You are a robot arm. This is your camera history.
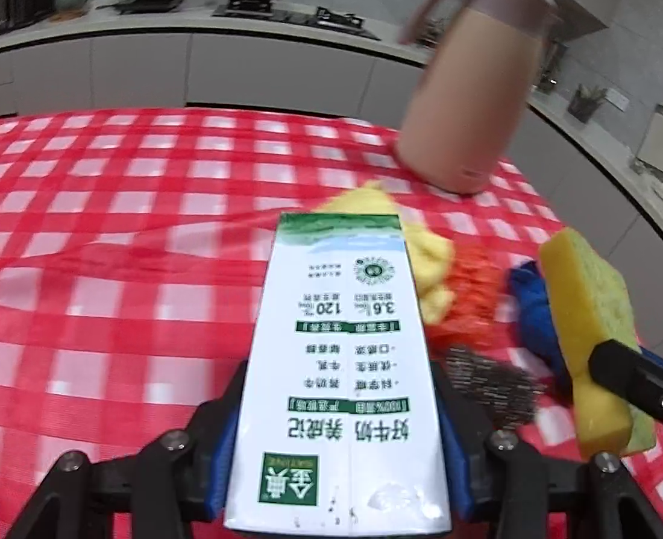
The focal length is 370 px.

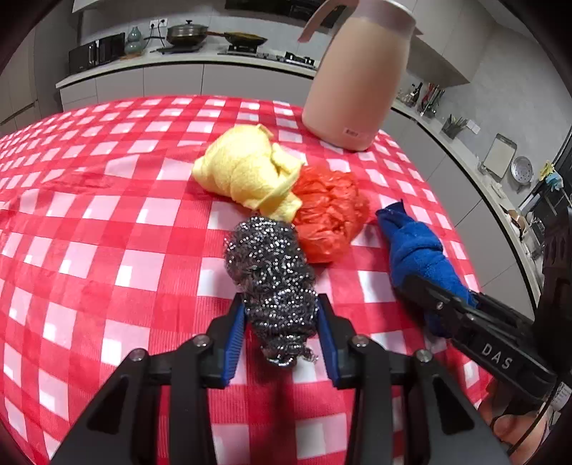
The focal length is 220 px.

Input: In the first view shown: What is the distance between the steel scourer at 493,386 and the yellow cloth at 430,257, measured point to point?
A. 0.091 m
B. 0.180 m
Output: A
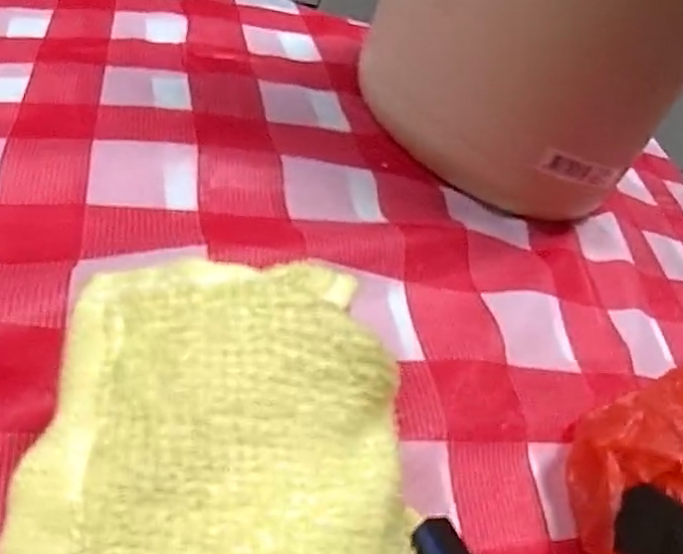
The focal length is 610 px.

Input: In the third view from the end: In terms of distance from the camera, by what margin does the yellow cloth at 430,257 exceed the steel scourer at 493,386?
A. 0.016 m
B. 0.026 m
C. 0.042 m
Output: C
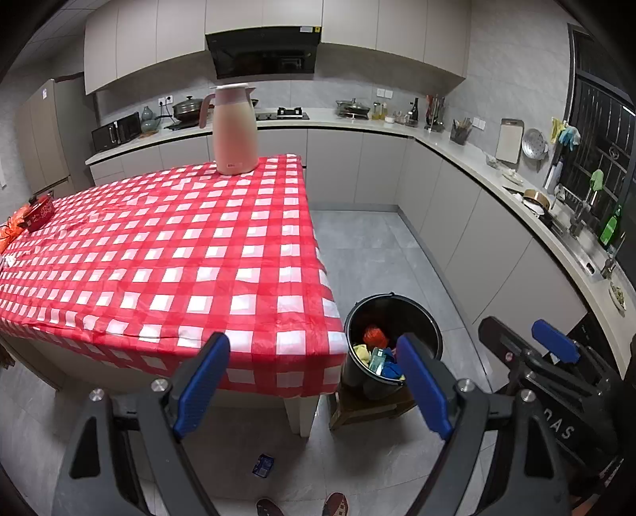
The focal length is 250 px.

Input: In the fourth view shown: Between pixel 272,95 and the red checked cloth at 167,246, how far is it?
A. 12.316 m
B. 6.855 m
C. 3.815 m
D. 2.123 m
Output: D
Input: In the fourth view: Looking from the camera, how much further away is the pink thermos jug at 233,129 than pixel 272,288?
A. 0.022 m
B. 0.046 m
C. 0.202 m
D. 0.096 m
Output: C
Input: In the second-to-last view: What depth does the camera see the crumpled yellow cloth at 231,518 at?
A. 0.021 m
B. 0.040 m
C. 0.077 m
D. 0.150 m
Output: C
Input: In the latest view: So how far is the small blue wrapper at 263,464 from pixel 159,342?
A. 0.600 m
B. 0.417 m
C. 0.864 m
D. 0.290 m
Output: C
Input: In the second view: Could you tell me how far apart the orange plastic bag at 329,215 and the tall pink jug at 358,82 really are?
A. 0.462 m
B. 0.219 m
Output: B
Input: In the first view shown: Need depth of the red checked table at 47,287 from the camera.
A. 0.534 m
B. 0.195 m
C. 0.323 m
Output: B
